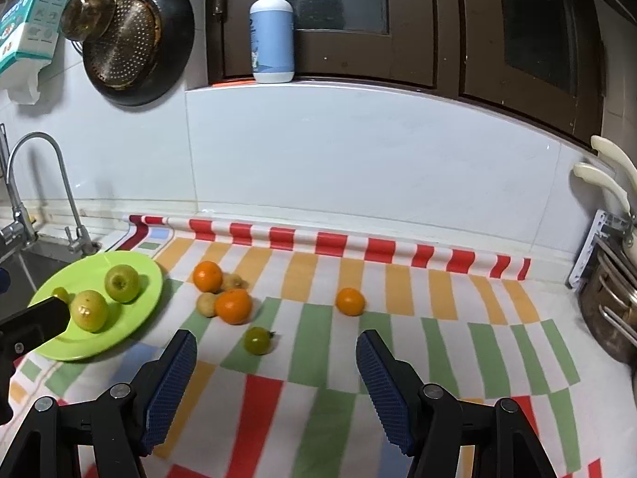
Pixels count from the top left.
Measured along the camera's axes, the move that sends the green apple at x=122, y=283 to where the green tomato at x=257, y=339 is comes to 17.4 centimetres right, 4.8 centimetres down and 4.6 centimetres back.
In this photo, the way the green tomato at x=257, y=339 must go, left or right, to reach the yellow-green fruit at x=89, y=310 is left.
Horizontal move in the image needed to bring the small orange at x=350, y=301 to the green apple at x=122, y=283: left.
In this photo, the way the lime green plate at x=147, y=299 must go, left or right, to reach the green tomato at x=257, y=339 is right.
